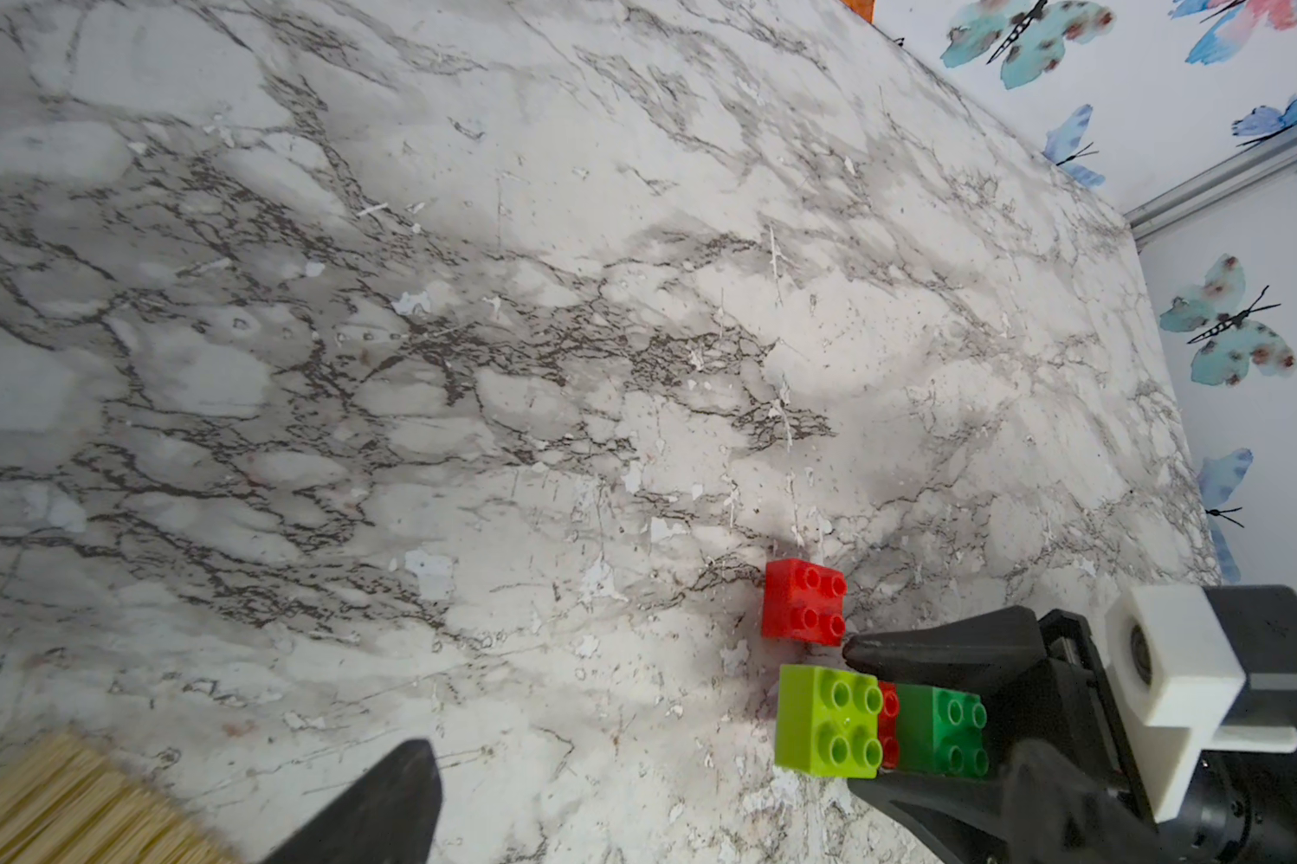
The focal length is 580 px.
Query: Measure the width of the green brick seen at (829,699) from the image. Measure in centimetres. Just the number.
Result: 3.3
